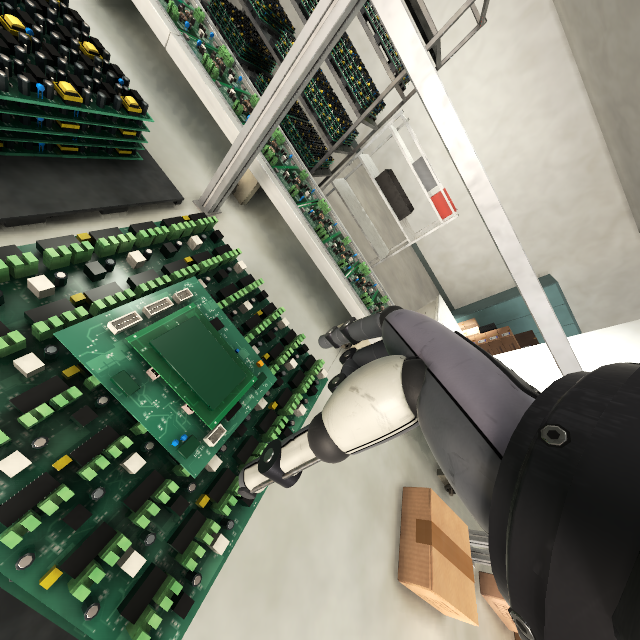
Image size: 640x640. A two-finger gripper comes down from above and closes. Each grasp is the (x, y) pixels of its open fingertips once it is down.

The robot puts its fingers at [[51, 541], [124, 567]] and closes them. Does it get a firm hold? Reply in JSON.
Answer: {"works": true}

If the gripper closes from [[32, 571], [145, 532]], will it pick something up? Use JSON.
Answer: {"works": false, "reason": "blocked"}

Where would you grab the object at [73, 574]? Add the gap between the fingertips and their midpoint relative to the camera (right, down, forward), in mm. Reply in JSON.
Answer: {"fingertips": [[56, 531], [121, 579]], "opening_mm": 57, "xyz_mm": [-159, 164, 167]}

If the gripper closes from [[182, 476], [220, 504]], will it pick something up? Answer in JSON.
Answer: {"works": false, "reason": "finger_hits_object"}

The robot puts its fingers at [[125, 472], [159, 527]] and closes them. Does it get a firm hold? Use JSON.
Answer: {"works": true}

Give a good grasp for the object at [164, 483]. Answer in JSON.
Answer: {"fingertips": [[123, 478], [167, 512]]}

